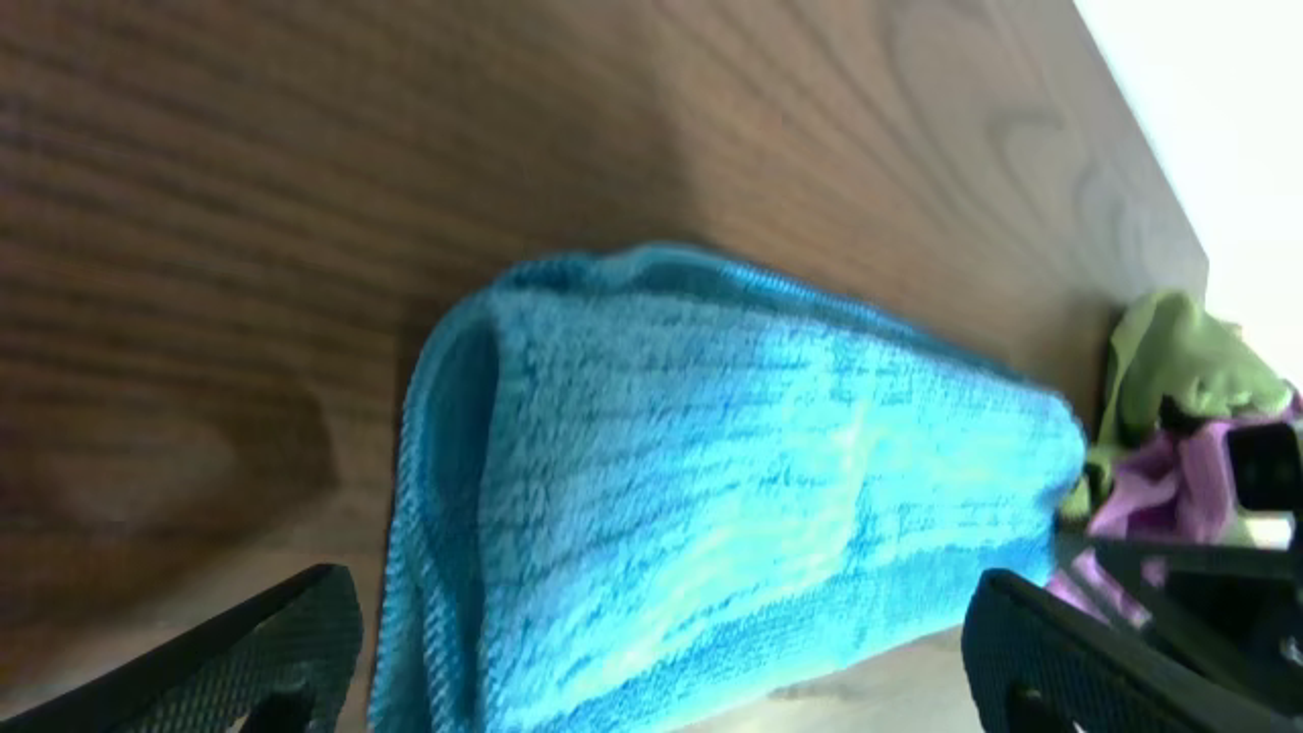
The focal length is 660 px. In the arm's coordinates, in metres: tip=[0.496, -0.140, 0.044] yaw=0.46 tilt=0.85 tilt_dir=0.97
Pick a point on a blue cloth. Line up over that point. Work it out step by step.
Blue cloth: pixel (725, 477)
Spot straight below the gripper: (540, 552)
Gap right in the image: about 0.050 m
Gap up in the image: about 0.006 m
Image right, in the arm's axes = (cos(yaw), sin(yaw)) = (cos(0.46), sin(0.46)) = (0.896, 0.444)
Image up, in the arm's axes = (-sin(yaw), cos(yaw)) = (-0.444, 0.896)
Move = gap right * image right + gap up * image up = 0.050 * (0.896, 0.444) + 0.006 * (-0.444, 0.896) = (0.042, 0.028) m
Target = tip + move = (0.496, -0.140) + (0.042, 0.028) = (0.538, -0.112) m
Length of the move = sqrt(0.042^2 + 0.028^2) = 0.050 m
Lined up to begin with (within 0.02 m)? 0.050 >= 0.02, so no
